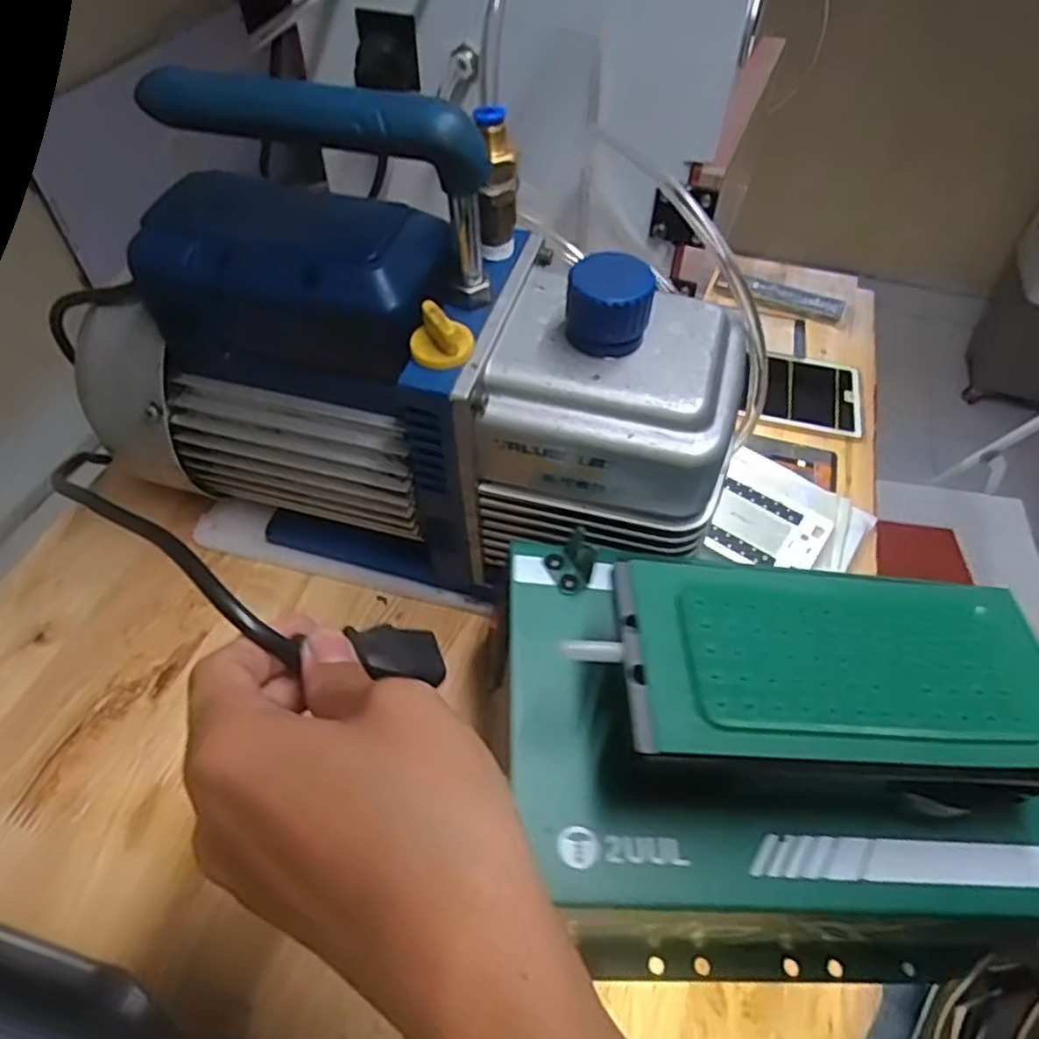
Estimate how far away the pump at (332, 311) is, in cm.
33.8
